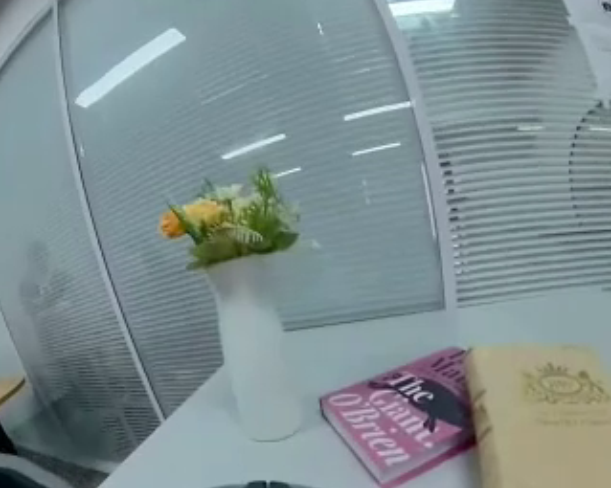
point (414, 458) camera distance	21.2 cm
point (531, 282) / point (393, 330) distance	41.2 cm
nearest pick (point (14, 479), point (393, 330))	point (14, 479)
